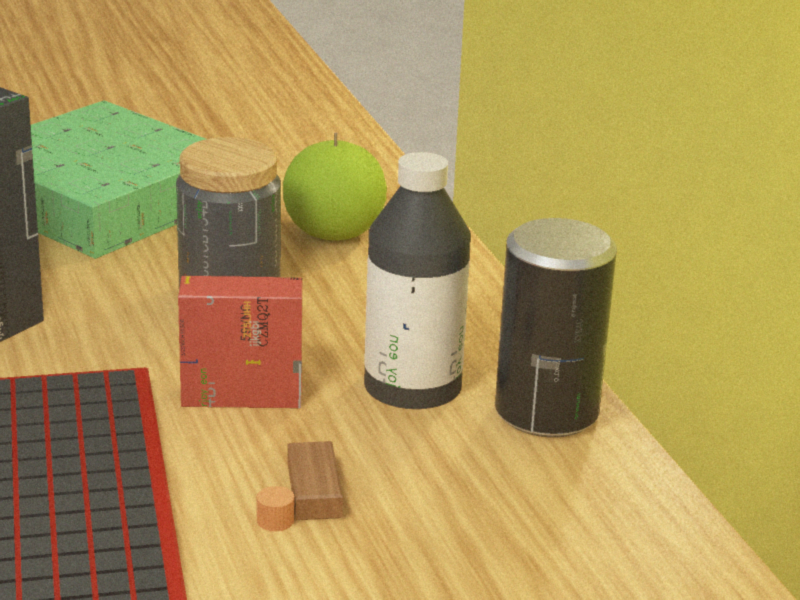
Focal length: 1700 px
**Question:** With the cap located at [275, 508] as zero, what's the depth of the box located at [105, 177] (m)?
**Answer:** Around 0.325 m deeper.

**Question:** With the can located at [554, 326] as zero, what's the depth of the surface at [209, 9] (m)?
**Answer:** Around 0.755 m deeper.

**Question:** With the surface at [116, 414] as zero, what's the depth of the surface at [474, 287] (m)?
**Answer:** Around 0.203 m deeper.

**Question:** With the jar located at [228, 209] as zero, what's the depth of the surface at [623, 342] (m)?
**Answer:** Around 0.626 m deeper.

